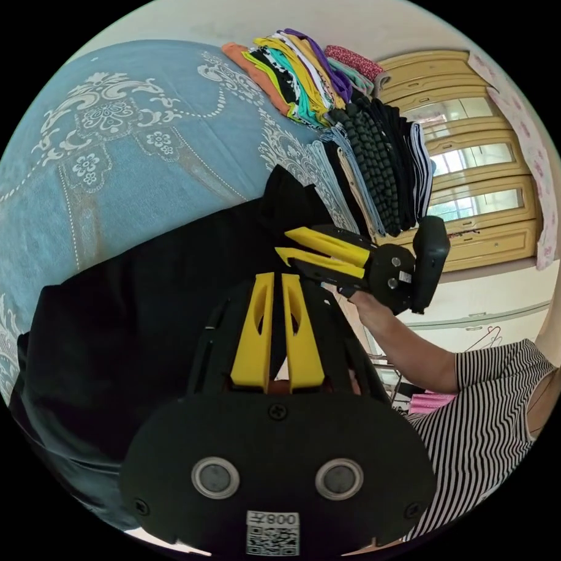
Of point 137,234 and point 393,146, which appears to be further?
point 393,146

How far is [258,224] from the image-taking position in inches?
10.37

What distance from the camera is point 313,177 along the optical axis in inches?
17.17

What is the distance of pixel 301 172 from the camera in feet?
1.282

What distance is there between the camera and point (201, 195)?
0.205 m

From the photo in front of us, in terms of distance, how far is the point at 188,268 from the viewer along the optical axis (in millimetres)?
181

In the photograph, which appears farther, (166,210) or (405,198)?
(405,198)

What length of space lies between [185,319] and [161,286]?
0.147 ft

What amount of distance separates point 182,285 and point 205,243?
0.195 feet

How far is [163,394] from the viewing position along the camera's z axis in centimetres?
13.6

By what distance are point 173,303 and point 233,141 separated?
0.299 m

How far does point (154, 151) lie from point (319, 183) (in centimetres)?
42.6

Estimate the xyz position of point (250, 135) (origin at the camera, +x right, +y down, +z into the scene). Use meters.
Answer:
(-0.063, -0.308, 0.284)

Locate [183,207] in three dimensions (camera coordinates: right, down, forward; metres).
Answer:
(-0.123, -0.092, 0.187)

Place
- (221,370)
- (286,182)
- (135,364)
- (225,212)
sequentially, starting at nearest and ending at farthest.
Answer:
1. (221,370)
2. (135,364)
3. (225,212)
4. (286,182)

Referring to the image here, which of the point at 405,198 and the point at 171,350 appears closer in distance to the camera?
the point at 171,350

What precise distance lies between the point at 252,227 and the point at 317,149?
0.393 m

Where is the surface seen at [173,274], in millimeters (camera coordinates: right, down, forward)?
(-117, -7, 168)

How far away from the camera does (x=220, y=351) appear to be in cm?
7.0

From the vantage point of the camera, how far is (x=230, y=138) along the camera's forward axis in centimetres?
24.9

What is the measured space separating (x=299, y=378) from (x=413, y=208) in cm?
60.1

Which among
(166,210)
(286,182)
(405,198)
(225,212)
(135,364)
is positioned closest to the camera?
(135,364)

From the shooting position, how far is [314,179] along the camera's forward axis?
1.436 ft
